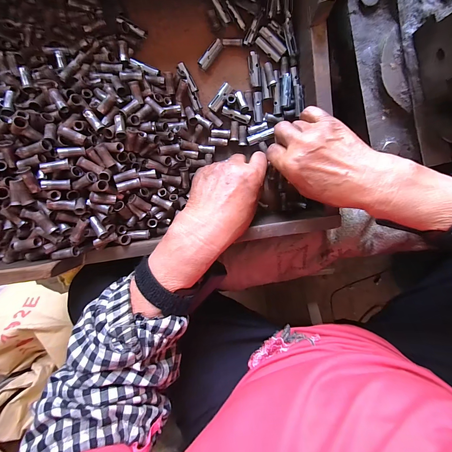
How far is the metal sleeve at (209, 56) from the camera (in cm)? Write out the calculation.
Edge pixels: (221, 41), (200, 68)
True size ≈ 4.3 cm
Apparent size = √((221 - 200)² + (68 - 41)²) = 34 px
Focal length ≈ 250 px
Distance from the camera = focal length · true size / apparent size = 250 · 4.3 / 34 = 31.6 cm
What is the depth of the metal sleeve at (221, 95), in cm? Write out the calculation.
Edge pixels: (230, 84), (211, 111)
True size ≈ 4.0 cm
Apparent size = √((230 - 211)² + (111 - 84)²) = 33 px
Distance from the camera = focal length · true size / apparent size = 250 · 4.0 / 33 = 30.3 cm
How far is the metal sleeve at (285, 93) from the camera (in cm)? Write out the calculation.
Edge pixels: (286, 72), (286, 109)
True size ≈ 4.5 cm
Apparent size = 109 - 72 = 37 px
Distance from the camera = focal length · true size / apparent size = 250 · 4.5 / 37 = 30.4 cm
